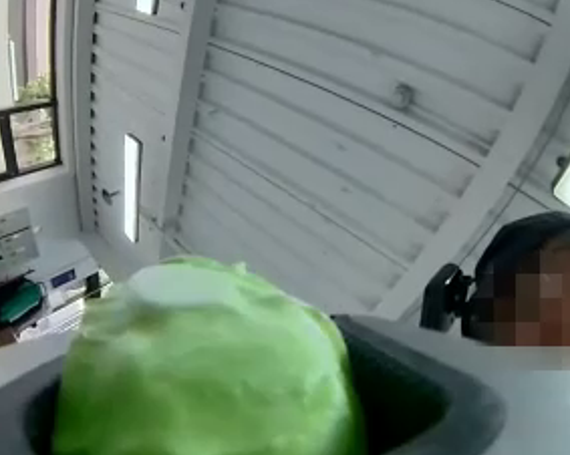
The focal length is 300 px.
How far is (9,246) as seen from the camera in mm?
2775

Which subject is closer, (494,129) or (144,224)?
(494,129)

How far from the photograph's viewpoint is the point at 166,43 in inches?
80.10

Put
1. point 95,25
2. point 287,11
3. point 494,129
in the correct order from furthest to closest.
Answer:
point 95,25, point 287,11, point 494,129

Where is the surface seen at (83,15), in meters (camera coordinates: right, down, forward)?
(-2.093, -2.236, 2.279)

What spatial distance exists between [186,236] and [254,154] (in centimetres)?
129.9

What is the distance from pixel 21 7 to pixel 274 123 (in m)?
3.12

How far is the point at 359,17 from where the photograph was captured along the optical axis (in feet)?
4.37

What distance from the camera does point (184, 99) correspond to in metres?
1.99

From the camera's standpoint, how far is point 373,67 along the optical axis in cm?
142.5

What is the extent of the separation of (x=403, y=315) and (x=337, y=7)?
1.85 m

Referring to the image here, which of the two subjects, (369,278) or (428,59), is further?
(369,278)

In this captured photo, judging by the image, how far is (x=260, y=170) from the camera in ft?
6.84

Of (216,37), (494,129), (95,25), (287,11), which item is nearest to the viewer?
(494,129)

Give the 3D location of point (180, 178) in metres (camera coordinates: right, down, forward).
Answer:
(-0.911, -0.422, 2.522)

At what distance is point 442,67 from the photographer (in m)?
1.27

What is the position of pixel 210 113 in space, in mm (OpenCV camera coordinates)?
(-543, -846, 2103)

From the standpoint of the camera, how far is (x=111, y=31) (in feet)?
7.63

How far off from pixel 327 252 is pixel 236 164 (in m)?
0.90

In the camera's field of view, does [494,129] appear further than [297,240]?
No

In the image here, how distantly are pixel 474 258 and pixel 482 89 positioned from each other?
2.881ft

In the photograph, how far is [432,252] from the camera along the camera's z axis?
165.2 centimetres

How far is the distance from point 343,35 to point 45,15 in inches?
130.89
